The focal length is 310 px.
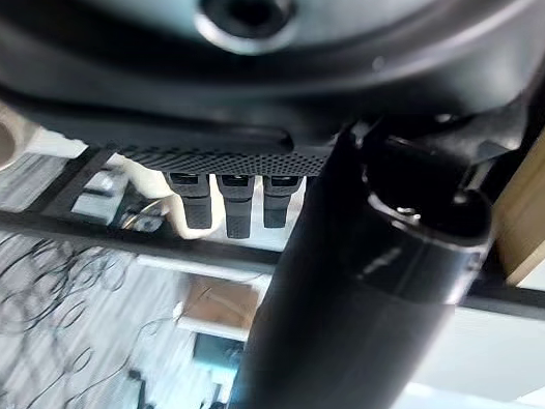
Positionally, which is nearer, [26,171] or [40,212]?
[40,212]

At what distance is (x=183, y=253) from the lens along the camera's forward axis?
13.77 inches

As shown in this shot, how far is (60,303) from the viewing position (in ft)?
2.989

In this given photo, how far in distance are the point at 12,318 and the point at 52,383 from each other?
0.284m

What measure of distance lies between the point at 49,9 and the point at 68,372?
1.254 m

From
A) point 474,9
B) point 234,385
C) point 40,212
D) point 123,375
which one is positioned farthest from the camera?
point 123,375

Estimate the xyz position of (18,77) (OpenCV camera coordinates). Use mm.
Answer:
(-41, -20, 52)

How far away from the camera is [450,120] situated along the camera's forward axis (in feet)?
0.180

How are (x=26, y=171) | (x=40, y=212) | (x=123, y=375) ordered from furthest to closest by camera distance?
(x=123, y=375) > (x=26, y=171) > (x=40, y=212)

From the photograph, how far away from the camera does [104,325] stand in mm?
1104

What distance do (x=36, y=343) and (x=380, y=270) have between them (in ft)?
3.667

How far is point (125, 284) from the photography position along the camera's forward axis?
3.939 feet

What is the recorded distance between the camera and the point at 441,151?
53mm

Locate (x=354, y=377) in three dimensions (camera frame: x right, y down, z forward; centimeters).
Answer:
(1.4, 2.9, 5.0)

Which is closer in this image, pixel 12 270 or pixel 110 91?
pixel 110 91

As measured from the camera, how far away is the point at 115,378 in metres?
1.192

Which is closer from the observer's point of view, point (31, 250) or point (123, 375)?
point (31, 250)

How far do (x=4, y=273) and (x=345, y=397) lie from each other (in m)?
0.976

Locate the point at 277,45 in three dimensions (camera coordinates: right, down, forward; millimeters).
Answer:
(1, -23, 48)

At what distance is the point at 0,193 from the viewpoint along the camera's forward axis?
71.0 centimetres

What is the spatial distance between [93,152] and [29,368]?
770 millimetres

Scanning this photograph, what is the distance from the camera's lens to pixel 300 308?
52 mm

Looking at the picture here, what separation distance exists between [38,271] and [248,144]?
40.04 inches
